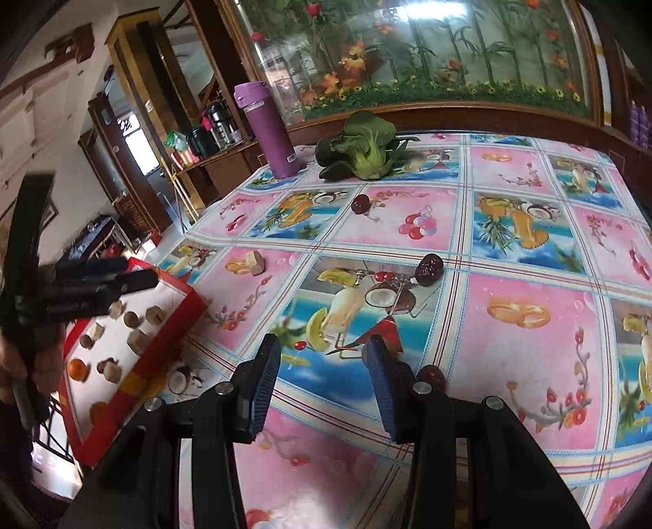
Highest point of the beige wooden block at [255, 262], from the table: 2.1 cm.
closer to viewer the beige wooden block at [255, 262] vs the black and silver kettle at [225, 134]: The beige wooden block.
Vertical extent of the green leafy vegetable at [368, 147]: 8.8 cm.
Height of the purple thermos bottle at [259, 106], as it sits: 20.1 cm.
